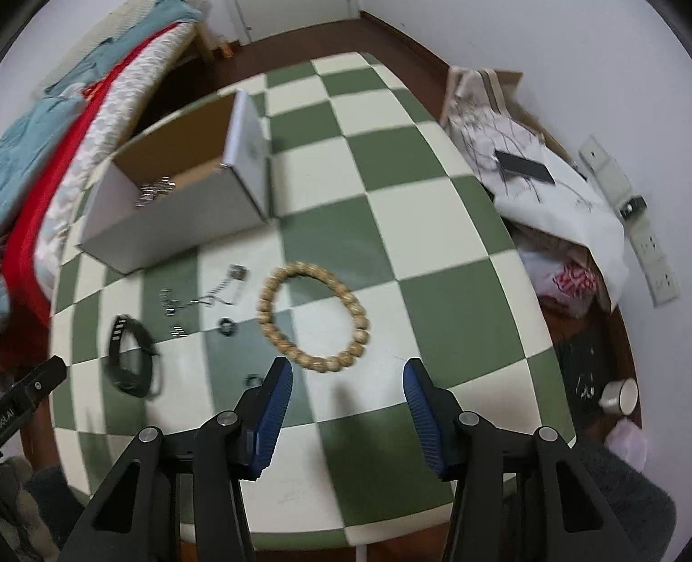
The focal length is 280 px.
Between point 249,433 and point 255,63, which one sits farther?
point 255,63

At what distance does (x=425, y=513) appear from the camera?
12.7 centimetres

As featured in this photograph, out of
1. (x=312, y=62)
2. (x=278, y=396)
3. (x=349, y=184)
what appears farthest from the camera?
(x=312, y=62)

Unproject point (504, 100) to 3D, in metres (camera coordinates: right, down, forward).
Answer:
(0.430, -0.501, 0.552)

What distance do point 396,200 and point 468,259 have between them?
7.2cm

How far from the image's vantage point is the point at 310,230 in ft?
0.686

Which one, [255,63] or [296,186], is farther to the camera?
[255,63]

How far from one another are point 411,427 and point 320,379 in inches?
2.55

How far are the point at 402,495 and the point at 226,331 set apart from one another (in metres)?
0.165

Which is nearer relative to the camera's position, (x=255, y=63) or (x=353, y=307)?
(x=353, y=307)

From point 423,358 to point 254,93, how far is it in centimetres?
38.0

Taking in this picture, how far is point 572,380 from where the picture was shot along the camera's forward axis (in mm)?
469

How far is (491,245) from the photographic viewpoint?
0.189 m

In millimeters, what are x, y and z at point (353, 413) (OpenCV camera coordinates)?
(5, 82, 159)

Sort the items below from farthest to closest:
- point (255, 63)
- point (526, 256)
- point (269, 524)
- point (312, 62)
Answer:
point (255, 63), point (526, 256), point (312, 62), point (269, 524)

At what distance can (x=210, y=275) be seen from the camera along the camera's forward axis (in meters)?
0.205

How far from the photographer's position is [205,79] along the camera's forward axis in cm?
125.4

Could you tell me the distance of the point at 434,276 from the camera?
0.185 m

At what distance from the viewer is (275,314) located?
0.187 meters

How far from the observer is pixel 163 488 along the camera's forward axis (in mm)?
43

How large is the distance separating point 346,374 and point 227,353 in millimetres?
86

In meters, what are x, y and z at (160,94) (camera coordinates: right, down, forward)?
(-1.305, -1.342, 1.303)

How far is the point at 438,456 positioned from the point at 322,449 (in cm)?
11.6
